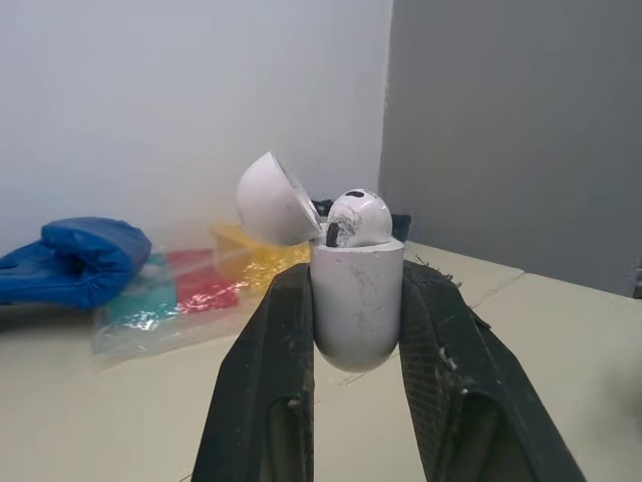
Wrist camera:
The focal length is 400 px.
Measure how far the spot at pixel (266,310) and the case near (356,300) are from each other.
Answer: About 1.8 centimeters.
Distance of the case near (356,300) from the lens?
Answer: About 7.9 centimeters.
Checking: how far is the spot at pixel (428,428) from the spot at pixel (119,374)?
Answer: About 35.4 centimeters.
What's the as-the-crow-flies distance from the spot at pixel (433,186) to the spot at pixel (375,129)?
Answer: About 18.4 centimeters.
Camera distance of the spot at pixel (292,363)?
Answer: About 6.2 centimeters.
